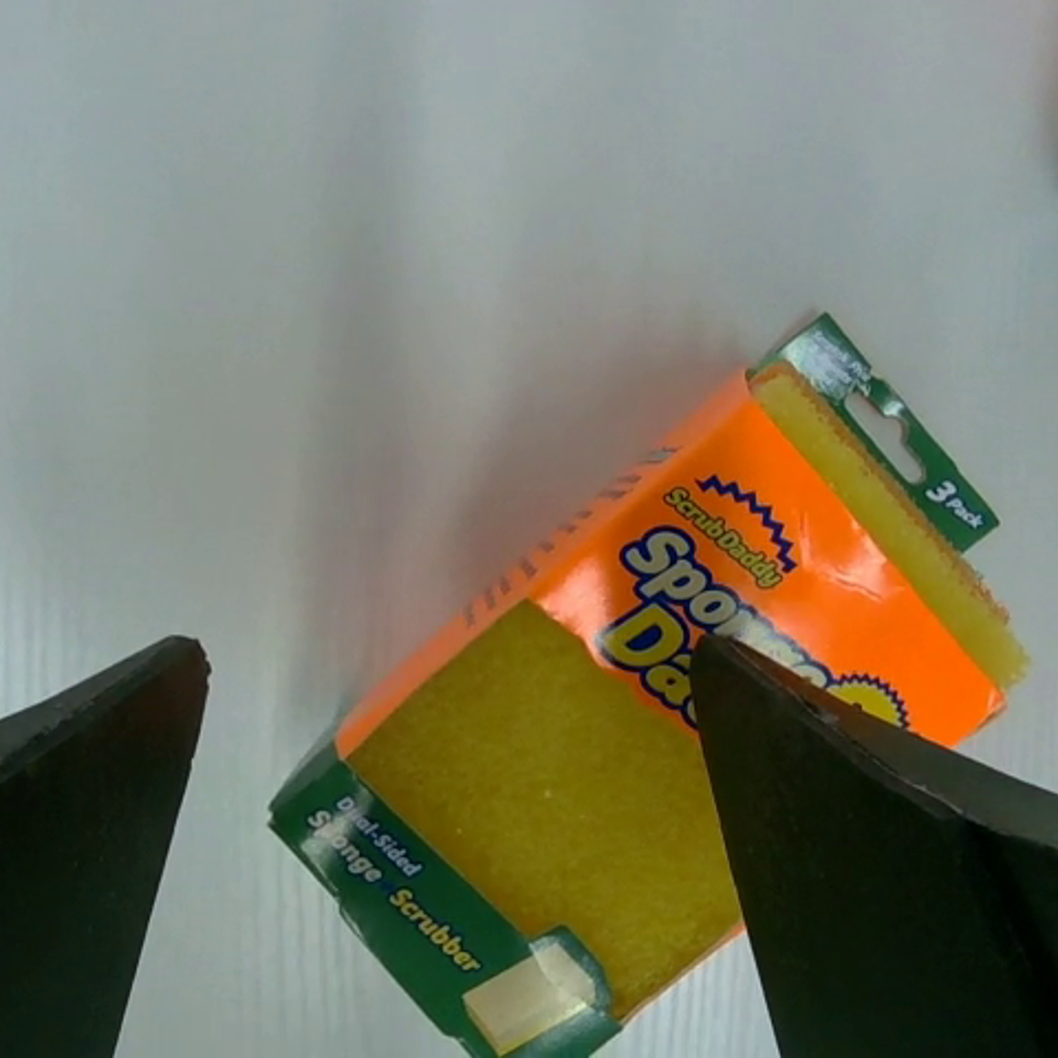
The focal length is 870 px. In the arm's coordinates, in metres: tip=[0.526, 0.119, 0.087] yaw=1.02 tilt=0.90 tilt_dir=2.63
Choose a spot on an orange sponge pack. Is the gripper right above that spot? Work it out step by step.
Orange sponge pack: pixel (505, 825)
Where the gripper would land: (443, 653)
Gap right in the image ~ 0.011 m
Gap up in the image ~ -0.030 m
Image right, in the arm's axes = (cos(yaw), sin(yaw)) = (cos(1.02), sin(1.02)) = (0.523, 0.852)
Image up, in the arm's axes = (-sin(yaw), cos(yaw)) = (-0.852, 0.523)
Move = gap right * image right + gap up * image up = 0.011 * (0.523, 0.852) + (-0.030) * (-0.852, 0.523) = (0.031, -0.006) m
Target = tip + move = (0.526, 0.119) + (0.031, -0.006) = (0.557, 0.113) m
Distance to move = sqrt(0.031**2 + (-0.006)**2) = 0.032 m
Lined up (within 0.02 m)? 0.032 >= 0.02, so no
